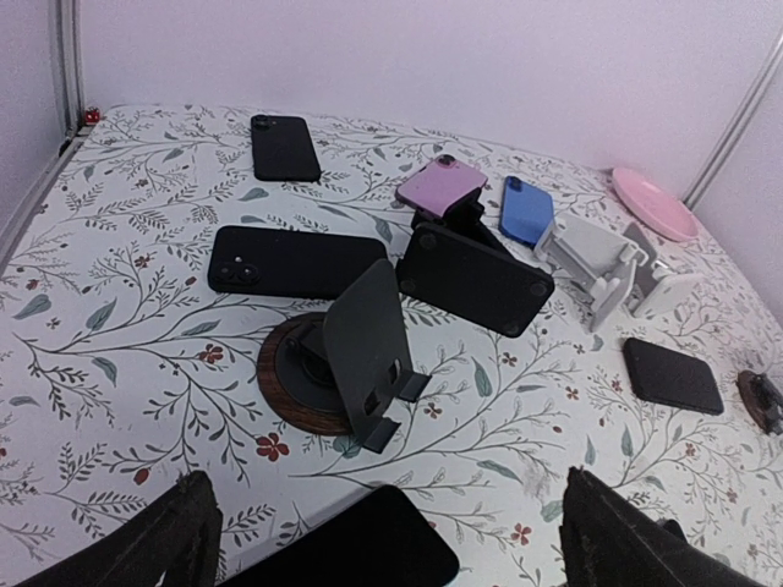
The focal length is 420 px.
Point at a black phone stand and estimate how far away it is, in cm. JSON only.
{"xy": [333, 367], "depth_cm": 20.3}
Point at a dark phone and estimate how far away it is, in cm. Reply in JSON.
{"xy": [669, 378], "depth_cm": 34.5}
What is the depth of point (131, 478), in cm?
18.7
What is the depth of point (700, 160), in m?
0.73
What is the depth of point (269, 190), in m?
0.40
